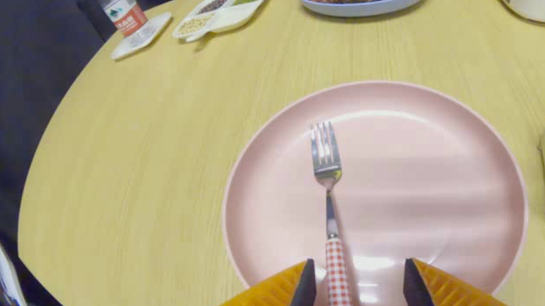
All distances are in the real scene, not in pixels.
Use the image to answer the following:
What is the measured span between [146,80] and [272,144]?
28.4cm

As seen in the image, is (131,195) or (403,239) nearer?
(403,239)

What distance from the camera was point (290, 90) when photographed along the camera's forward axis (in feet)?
0.883

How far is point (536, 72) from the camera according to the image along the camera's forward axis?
0.181 meters

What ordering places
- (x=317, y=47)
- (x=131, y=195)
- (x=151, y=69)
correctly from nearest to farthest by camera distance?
1. (x=131, y=195)
2. (x=317, y=47)
3. (x=151, y=69)

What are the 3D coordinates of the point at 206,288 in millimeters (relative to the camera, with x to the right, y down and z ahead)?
(-59, 115, 188)

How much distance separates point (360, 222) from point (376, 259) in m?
0.031

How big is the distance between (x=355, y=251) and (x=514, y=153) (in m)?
0.150

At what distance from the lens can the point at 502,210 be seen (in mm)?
131

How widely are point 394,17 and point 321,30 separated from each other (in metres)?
0.094

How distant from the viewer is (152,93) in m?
0.357

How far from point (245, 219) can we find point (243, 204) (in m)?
0.012

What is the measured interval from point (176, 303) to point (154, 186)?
0.127 metres

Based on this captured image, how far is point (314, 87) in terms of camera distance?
26.1cm

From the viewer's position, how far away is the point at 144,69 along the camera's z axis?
1.343 feet

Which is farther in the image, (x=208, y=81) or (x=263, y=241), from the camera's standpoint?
(x=208, y=81)

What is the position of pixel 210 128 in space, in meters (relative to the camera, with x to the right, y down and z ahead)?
(-0.063, -0.027, 0.277)

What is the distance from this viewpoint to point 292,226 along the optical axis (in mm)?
187

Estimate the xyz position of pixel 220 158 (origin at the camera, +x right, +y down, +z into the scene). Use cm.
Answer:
(-4.7, 0.6, 25.2)

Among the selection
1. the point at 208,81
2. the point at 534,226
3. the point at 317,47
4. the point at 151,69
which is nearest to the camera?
the point at 534,226

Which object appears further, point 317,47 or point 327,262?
point 317,47

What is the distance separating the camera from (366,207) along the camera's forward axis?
0.177m

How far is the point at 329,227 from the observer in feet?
0.559
